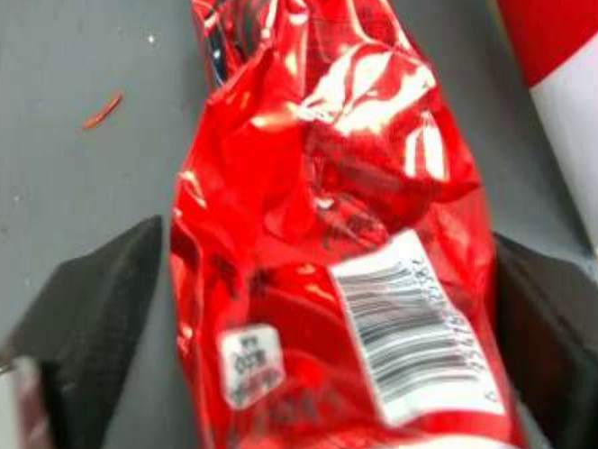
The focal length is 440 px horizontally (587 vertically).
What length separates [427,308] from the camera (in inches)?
3.17

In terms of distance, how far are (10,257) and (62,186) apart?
0.024m

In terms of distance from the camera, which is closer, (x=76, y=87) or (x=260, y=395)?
(x=260, y=395)

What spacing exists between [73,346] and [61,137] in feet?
0.324

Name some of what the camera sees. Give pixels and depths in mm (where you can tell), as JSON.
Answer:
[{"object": "barcode label", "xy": [413, 330], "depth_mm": 78}, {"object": "crushed red can", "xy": [329, 258]}, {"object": "small white sticker", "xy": [250, 356], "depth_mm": 78}]

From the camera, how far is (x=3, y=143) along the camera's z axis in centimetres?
15.8

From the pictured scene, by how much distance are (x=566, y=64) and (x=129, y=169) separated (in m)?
0.136

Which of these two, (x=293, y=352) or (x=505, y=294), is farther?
(x=505, y=294)

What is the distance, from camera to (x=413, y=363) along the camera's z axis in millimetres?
75

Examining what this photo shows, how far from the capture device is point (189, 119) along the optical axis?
15.8 centimetres

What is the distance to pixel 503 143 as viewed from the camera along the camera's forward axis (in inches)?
5.76

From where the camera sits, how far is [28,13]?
0.621ft

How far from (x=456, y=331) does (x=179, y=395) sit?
2.93 inches

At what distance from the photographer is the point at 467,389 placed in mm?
73

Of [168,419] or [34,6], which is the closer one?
[168,419]

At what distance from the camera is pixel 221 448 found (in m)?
0.074

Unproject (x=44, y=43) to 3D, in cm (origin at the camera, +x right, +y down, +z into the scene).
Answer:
(-10.9, -5.8, 18.0)

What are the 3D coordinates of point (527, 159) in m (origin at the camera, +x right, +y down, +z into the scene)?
(0.072, -0.016, 0.143)
